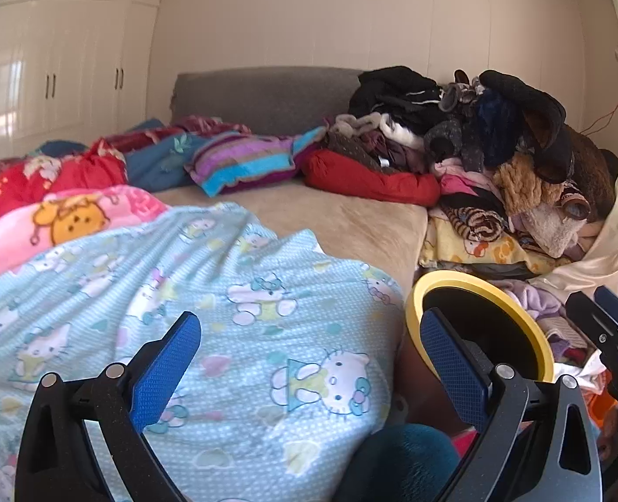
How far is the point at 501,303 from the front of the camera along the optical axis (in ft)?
1.284

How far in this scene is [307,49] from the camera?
1.557 m

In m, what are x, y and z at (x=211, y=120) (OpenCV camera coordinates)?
(-0.581, -0.776, 1.405)

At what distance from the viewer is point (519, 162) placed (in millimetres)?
691

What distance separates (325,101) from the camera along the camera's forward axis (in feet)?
4.801

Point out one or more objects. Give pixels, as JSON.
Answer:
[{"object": "pale blue cartoon-cat print blanket", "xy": [202, 313]}]

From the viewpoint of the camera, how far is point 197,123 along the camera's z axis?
1.287 metres

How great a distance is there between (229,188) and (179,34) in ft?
8.090

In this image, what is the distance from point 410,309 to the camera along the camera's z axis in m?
0.321

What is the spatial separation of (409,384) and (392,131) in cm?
94.3

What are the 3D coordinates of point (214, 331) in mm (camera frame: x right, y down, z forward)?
(-118, 101, 315)

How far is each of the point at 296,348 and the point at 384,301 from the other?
0.183m

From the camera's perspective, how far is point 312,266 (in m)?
0.455

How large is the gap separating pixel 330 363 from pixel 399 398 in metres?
0.139

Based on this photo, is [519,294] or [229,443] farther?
[519,294]

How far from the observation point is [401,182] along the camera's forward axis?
3.002 ft

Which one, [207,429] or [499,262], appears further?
[499,262]

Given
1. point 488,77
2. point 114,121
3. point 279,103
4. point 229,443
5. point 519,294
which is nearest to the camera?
point 229,443
